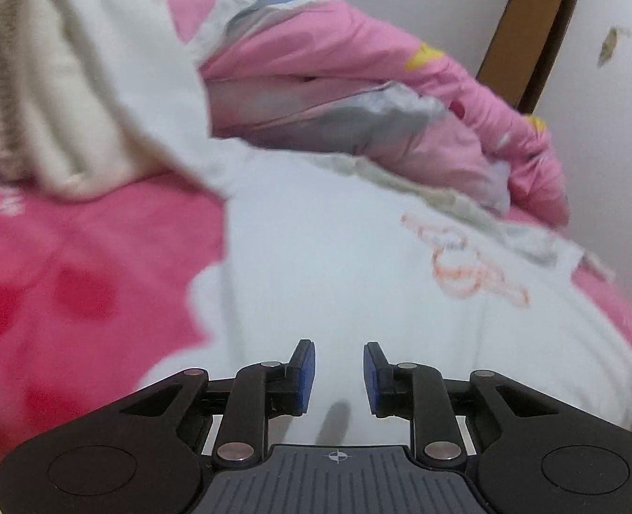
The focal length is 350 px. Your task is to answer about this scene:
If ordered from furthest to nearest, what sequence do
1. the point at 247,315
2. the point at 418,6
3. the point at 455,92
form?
the point at 418,6 → the point at 455,92 → the point at 247,315

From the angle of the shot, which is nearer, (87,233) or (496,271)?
(87,233)

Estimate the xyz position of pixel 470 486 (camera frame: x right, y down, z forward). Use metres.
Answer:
(0.027, 0.041, 0.048)

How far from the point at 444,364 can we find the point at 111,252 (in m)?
0.24

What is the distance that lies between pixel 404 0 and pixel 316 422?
2847 millimetres

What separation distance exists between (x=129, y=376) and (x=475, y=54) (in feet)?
10.30

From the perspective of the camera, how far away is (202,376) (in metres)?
0.09

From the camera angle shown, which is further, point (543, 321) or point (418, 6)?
point (418, 6)

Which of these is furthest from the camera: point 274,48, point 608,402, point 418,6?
point 418,6

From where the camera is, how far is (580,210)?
1.42m

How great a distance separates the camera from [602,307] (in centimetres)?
47.2

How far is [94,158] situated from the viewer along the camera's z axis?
0.807 ft

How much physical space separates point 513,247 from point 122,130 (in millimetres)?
564

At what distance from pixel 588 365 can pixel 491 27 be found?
304.7 cm

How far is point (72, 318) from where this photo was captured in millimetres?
157

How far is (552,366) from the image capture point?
0.837ft

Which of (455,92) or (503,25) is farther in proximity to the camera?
(503,25)

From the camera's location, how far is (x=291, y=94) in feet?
1.64

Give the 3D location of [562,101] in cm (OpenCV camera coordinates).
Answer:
(149.3, -97.4, 157.5)

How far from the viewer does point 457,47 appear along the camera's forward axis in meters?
2.29

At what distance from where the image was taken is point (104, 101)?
0.848ft

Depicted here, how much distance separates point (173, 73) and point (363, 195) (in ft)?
0.95

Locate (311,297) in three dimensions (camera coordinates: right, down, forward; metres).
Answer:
(-0.003, 0.028, 0.242)
